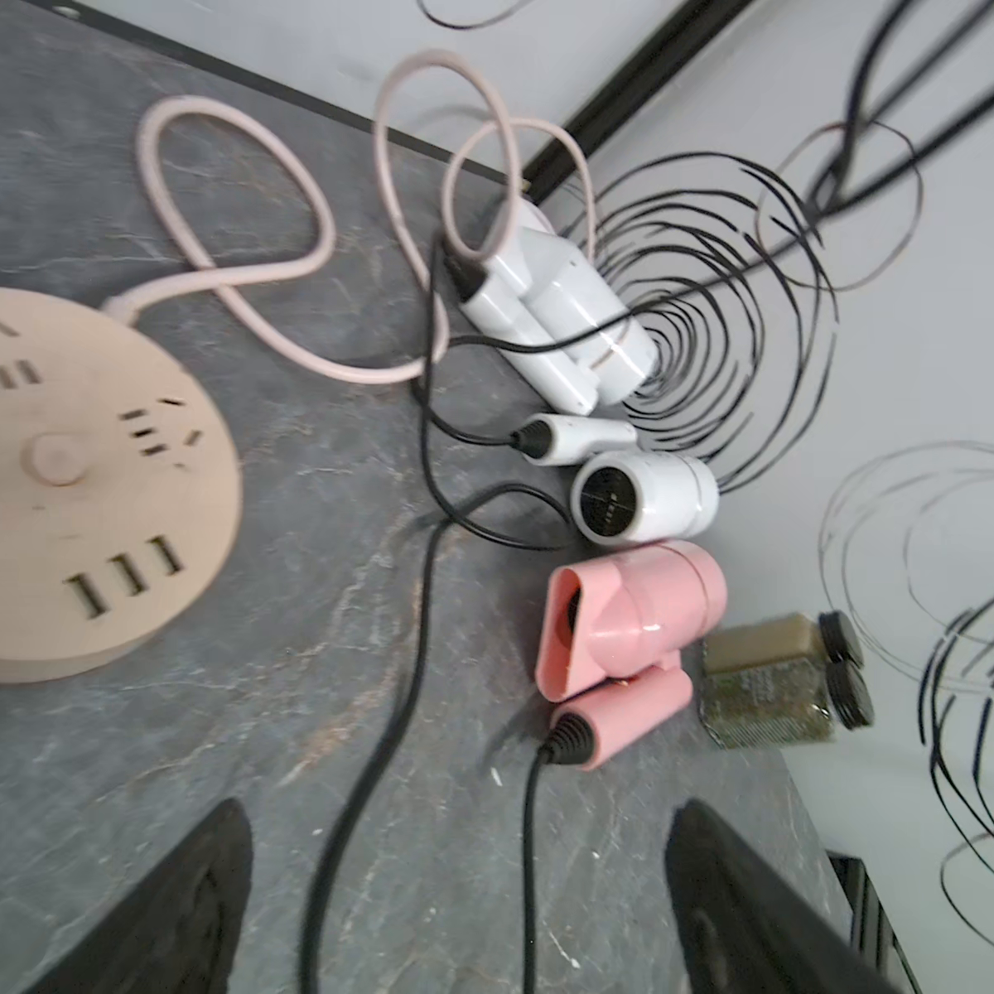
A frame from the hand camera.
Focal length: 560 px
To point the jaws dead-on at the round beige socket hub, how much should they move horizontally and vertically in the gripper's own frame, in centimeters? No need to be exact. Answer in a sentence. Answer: To aim the arm at the round beige socket hub, jog it 13cm to the left and 2cm up.
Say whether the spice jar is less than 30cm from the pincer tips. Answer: No.
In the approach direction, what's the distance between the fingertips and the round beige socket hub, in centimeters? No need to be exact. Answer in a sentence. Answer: Only counting the approach direction, the round beige socket hub is forward of the fingertip plane by 8cm.
